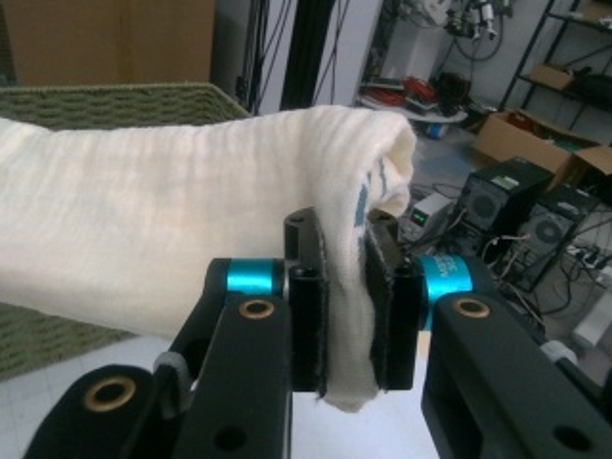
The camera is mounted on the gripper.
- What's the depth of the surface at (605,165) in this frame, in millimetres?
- 2098 mm
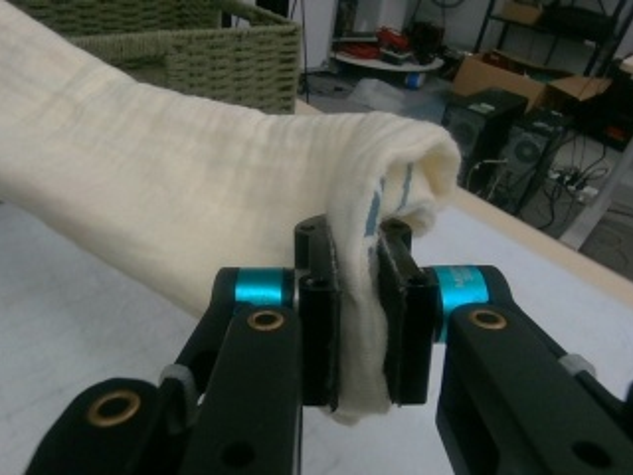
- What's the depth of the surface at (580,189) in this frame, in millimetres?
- 1921 mm
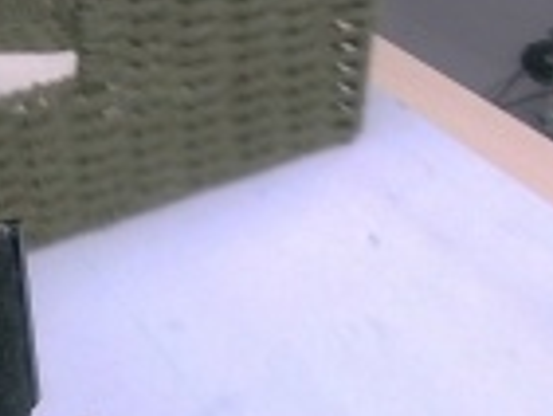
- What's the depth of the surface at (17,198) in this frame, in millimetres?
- 344 mm
